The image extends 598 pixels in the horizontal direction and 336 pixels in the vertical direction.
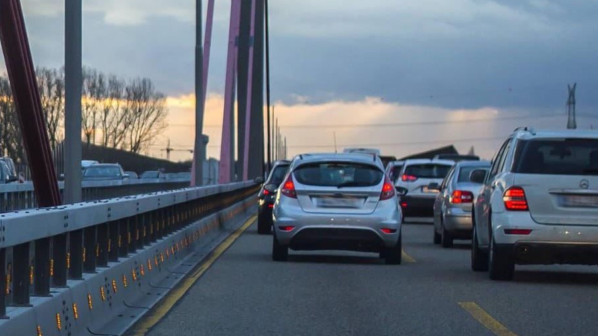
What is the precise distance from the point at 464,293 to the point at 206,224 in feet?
41.5

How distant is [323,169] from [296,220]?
100 centimetres

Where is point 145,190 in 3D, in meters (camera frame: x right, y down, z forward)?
(-4.25, 0.64, 41.25)

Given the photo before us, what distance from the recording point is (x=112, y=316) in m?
11.8

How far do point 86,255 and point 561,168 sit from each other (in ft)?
22.9

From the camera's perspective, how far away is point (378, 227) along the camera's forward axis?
19745 millimetres

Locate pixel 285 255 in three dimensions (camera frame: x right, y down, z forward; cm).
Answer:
(-19, 117, 2010)

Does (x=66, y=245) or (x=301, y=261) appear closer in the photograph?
(x=66, y=245)

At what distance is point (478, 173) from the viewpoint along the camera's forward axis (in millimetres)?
26914

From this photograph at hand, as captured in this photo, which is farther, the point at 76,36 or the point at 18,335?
the point at 76,36

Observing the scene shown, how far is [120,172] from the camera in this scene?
58382mm

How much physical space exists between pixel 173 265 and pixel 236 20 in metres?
36.7

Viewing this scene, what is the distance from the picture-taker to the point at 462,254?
23.2 metres

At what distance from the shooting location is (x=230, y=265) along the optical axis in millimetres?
19026

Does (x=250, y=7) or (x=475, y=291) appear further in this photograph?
(x=250, y=7)

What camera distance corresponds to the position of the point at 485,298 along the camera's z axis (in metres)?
14.7

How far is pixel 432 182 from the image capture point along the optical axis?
36.9m

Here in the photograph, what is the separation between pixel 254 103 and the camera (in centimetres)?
7157

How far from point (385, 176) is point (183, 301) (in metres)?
7.33

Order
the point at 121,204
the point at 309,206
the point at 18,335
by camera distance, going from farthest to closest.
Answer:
the point at 309,206
the point at 121,204
the point at 18,335

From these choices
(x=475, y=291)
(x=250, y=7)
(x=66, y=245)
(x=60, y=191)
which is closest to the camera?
(x=66, y=245)

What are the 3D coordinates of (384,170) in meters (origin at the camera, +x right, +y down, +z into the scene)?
(1.18, 0.03, 20.71)

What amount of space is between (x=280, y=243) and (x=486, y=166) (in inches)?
334
